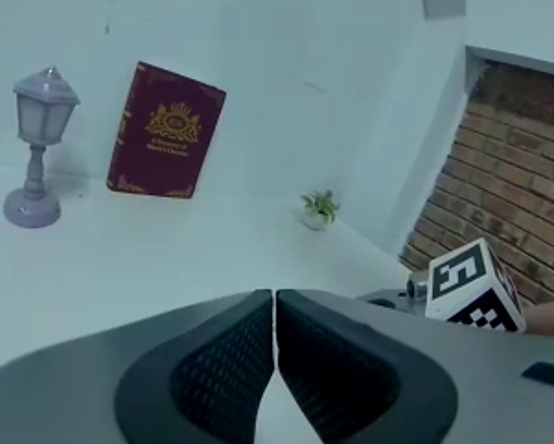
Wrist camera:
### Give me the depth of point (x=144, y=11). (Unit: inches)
The camera is 13.1 inches from point (x=144, y=11).

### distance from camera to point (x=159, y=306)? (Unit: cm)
29.3 centimetres.

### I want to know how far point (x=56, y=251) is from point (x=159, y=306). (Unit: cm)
Roughly 13.9 centimetres in a straight line.

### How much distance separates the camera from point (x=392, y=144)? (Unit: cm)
It's roughly 84.2 centimetres from the lens.

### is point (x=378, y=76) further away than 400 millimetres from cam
Yes.

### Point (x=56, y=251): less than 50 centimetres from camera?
Yes.

